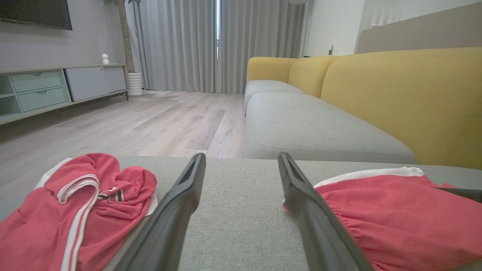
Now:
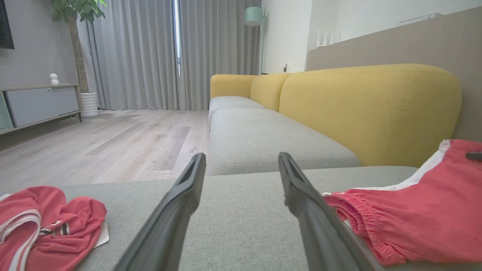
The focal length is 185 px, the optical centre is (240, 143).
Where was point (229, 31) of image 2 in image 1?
[271, 11]
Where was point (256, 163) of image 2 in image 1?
[298, 150]
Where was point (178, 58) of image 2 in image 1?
[217, 40]
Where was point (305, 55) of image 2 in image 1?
[357, 35]
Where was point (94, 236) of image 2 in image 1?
[145, 205]
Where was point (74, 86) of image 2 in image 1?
[122, 66]
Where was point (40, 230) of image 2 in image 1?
[98, 194]
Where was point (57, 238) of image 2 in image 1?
[113, 203]
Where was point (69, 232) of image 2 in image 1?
[123, 199]
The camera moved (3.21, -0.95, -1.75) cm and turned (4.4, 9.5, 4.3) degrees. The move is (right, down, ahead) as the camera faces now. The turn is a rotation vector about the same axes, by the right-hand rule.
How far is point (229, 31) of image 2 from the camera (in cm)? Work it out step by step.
Match in image 1: (271, 11)
Lens distortion: small
With the camera's turn undone = (271, 11) rotated by (-4.4, -9.5, -4.3) degrees = (230, 32)
Disparity in x = 230 − 229 = 1 px, too small to triangulate
Depth ≈ 331.9 cm
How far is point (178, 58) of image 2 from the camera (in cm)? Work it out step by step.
Match in image 1: (217, 40)
Lens distortion: small
With the camera's turn undone = (217, 40) rotated by (-4.4, -9.5, -4.3) degrees = (179, 58)
Disparity in x = 179 − 178 = 1 px, too small to triangulate
Depth ≈ 332.2 cm
